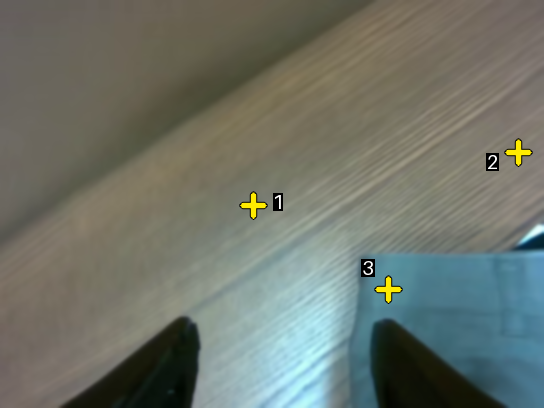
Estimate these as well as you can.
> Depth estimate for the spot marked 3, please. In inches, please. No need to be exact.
Roughly 10 inches.
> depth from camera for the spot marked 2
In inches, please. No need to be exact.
The spot marked 2 sits about 11 inches away.
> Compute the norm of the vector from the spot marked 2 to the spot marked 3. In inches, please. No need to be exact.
Straight line: 6 inches.
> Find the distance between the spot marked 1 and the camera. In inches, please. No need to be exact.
13 inches, roughly.
